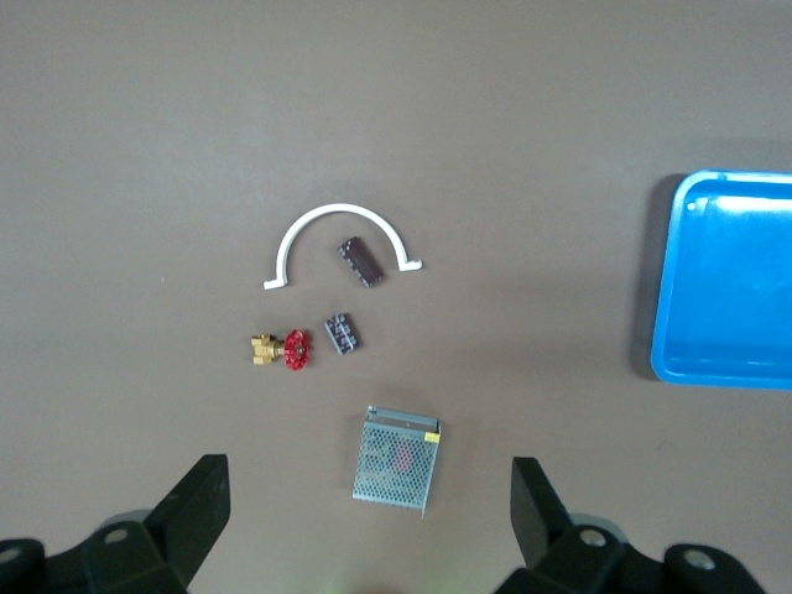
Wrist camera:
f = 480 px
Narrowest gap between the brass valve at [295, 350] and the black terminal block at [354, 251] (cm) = 9.9
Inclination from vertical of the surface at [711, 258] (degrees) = 90
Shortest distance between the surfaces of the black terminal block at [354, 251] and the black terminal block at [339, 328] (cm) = 4.8
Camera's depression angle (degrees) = 80
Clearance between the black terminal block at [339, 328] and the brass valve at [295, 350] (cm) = 2.7
